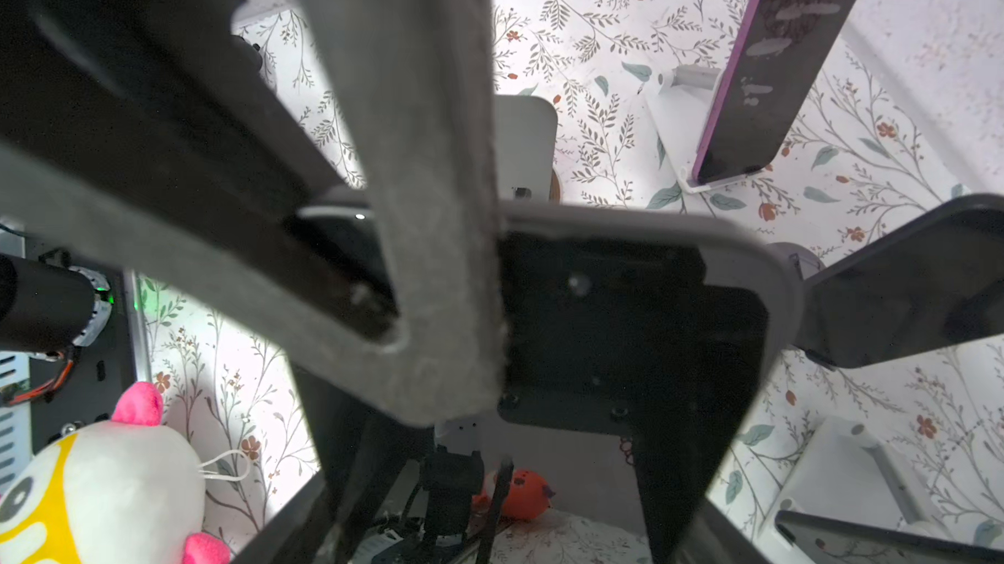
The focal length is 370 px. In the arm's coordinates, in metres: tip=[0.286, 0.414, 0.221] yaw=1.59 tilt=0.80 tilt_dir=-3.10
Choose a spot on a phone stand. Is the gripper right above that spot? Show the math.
Phone stand: at (681, 101)
Where the gripper would land: (504, 423)
Gap right in the image ≈ 0.168 m
Gap up in the image ≈ 0.259 m
Image right, in the arm's axes = (cos(yaw), sin(yaw)) = (cos(1.59), sin(1.59)) = (-0.019, 1.000)
Image up, in the arm's axes = (-sin(yaw), cos(yaw)) = (-1.000, -0.019)
Move = gap right × image right + gap up × image up = 0.168 × (-0.019, 1.000) + 0.259 × (-1.000, -0.019) = (-0.262, 0.163) m
New position = tip + move = (0.286, 0.414) + (-0.262, 0.163) = (0.024, 0.577) m
Length of the move = √((-0.262)² + 0.163²) = 0.309 m
Lined up (within 0.02 m)? 0.309 ≥ 0.02, so no
